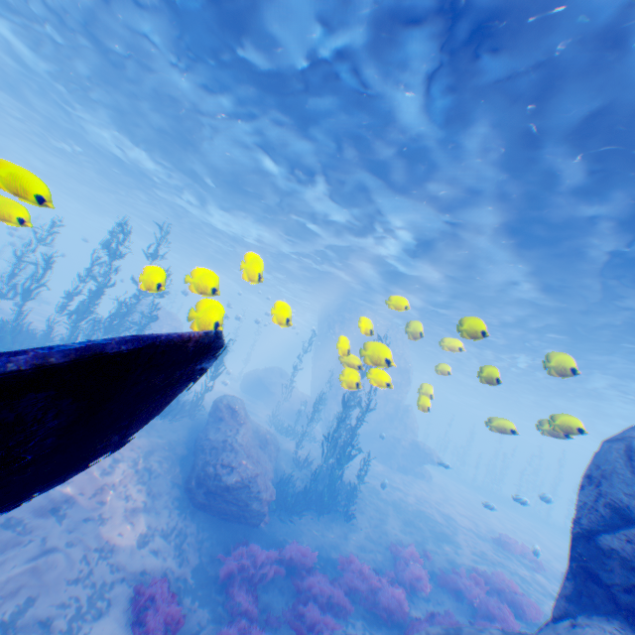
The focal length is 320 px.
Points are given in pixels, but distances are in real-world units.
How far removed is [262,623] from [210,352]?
33.6 feet

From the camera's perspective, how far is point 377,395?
31078 millimetres

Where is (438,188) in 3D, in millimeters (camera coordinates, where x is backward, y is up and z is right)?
(-12148, 4954, 4613)

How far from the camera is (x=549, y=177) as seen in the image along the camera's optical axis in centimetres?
973

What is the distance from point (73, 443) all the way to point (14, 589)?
281 inches

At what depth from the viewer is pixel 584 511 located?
611 centimetres

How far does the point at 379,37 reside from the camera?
26.5 feet

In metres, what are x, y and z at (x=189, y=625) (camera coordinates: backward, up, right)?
(-7.77, -7.54, -3.14)

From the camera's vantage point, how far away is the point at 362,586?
10031mm

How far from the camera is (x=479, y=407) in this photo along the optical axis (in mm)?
65688

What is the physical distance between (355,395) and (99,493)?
486 inches

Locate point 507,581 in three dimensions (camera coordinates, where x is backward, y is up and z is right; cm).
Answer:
(-1241, -1033, 742)

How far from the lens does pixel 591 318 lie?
16.2 meters

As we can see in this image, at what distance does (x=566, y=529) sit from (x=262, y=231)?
44709 millimetres

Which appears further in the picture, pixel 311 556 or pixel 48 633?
pixel 311 556

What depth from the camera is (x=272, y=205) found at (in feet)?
64.0

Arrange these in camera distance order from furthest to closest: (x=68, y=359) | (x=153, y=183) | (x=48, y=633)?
(x=153, y=183), (x=48, y=633), (x=68, y=359)

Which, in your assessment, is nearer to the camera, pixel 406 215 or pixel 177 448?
pixel 177 448

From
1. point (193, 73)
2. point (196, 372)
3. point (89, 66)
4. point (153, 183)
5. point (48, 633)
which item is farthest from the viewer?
point (153, 183)

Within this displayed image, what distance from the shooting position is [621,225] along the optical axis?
10258 mm

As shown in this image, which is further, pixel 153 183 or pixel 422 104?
pixel 153 183

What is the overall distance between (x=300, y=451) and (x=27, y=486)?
18.7 meters

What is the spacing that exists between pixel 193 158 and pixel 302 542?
1969cm
